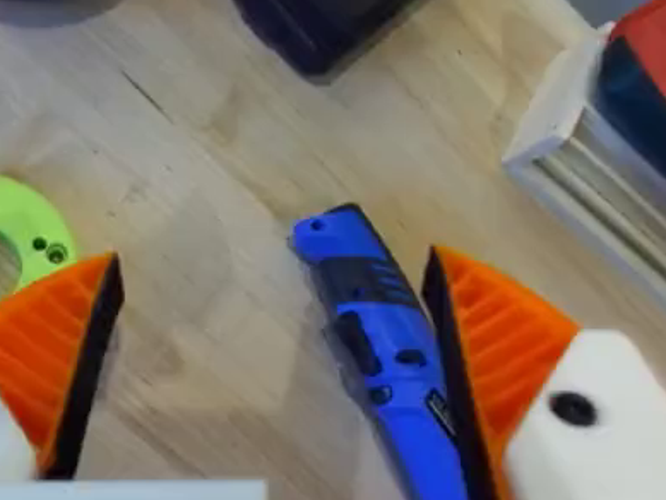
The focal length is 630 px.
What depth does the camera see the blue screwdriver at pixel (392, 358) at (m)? Approximately 0.325 m.
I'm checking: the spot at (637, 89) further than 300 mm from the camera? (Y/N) Y.
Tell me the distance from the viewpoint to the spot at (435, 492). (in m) Approximately 0.330 m.
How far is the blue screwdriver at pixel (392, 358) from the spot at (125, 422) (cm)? Approximately 13.6 cm.
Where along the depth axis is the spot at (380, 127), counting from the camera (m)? Approximately 0.405 m.
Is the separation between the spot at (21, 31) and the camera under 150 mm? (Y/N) N.
